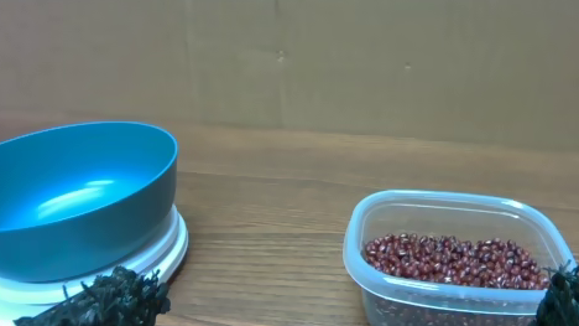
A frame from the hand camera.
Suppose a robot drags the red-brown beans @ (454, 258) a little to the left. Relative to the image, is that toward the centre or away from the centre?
Toward the centre
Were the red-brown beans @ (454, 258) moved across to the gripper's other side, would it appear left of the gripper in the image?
Yes
